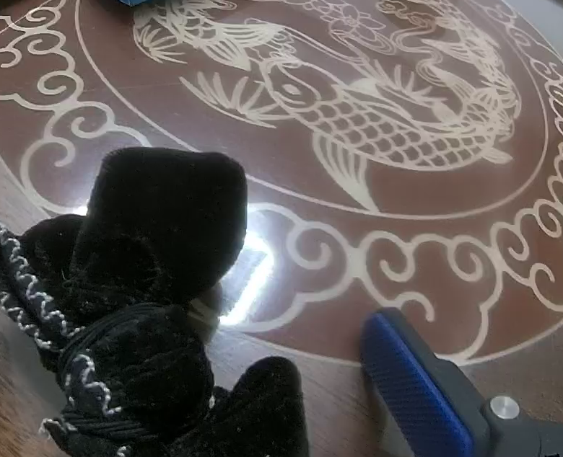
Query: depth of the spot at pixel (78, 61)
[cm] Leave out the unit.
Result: 15.5
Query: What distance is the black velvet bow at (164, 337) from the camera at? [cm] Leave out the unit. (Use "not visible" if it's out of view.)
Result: 7.3
